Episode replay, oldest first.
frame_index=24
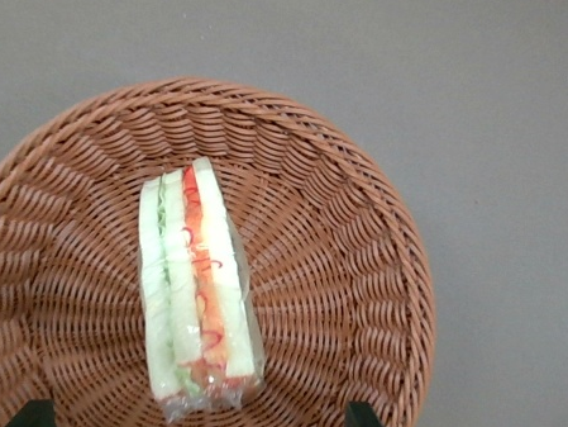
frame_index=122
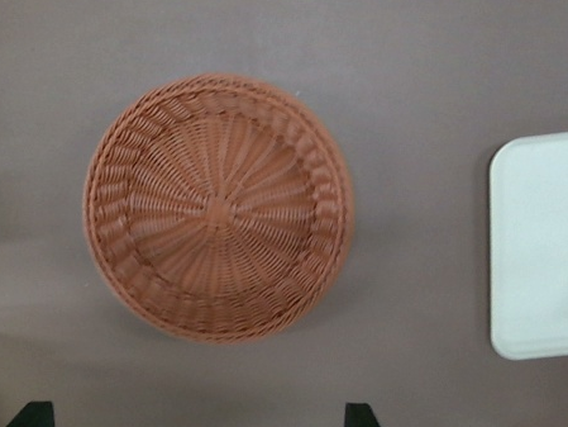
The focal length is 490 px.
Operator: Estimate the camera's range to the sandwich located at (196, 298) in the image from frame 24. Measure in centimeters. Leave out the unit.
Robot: 23.0
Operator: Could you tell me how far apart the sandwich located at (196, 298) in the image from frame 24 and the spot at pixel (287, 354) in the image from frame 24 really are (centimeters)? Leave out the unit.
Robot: 11.7
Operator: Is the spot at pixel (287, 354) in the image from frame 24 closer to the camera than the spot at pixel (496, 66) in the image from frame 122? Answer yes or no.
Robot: Yes
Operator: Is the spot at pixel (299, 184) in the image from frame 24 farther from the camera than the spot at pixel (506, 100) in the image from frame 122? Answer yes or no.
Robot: No
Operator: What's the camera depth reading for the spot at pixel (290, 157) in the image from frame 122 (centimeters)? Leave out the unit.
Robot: 56.3
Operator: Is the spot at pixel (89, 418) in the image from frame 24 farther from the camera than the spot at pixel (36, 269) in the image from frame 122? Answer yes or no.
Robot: No
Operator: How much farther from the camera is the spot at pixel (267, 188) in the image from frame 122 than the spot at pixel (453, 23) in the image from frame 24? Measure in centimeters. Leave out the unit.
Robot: 19.7
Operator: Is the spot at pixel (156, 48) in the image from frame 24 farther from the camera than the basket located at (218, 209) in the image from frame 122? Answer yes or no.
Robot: No
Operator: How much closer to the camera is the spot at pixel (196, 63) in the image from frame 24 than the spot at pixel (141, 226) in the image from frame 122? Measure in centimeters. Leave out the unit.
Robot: 22.5
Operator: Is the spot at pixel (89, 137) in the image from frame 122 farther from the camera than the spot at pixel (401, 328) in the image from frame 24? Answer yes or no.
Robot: Yes
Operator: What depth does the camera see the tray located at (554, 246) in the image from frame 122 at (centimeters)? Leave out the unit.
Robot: 60.4
